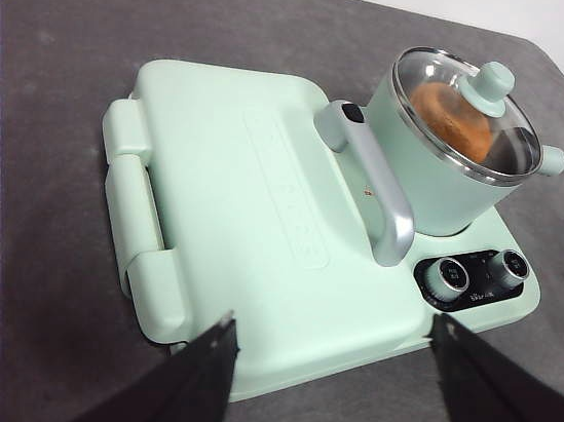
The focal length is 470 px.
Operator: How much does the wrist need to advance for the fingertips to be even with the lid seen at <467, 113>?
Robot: Approximately 310 mm.
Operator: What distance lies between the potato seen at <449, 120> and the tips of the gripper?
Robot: The fingertips are 327 mm from the potato seen at <449, 120>.
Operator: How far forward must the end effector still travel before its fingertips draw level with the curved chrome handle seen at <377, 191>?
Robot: Still 215 mm.
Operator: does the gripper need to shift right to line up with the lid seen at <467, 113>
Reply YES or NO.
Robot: YES
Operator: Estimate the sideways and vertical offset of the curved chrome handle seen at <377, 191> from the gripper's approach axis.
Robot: The in-plane displacement from the gripper axis to the curved chrome handle seen at <377, 191> amounts to 28 mm to the right and 28 mm down.
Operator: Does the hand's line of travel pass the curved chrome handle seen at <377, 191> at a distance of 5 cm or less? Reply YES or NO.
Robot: YES
